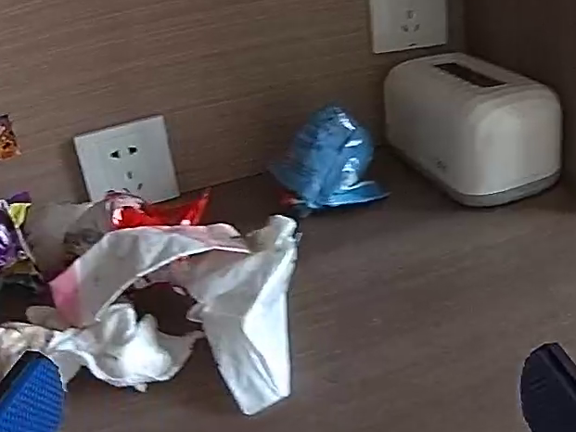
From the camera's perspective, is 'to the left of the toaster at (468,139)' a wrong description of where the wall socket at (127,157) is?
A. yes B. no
B.
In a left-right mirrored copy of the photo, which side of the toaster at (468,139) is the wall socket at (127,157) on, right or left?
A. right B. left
A.
